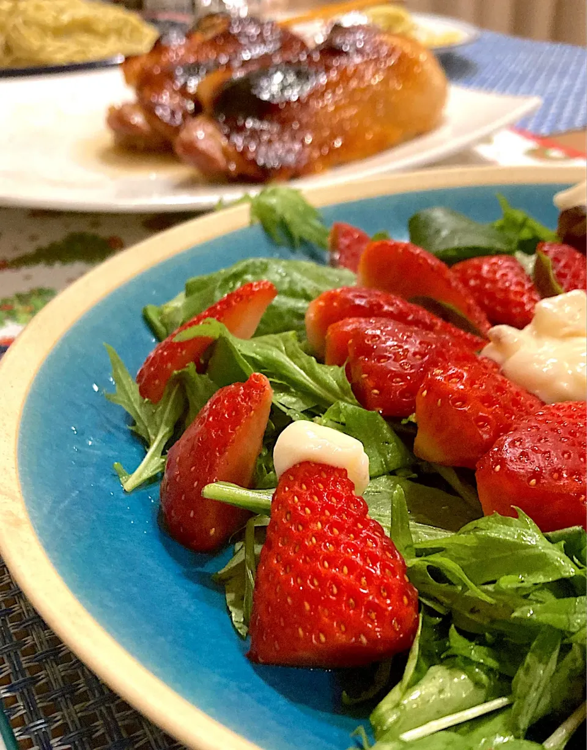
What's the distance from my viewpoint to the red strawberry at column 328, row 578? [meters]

0.206

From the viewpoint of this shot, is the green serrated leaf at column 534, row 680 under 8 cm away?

No.

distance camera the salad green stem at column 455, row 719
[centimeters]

19.9

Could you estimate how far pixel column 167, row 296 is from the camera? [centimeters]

29.1

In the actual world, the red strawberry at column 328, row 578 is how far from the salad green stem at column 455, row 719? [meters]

0.033

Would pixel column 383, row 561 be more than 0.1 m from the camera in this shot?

Yes.

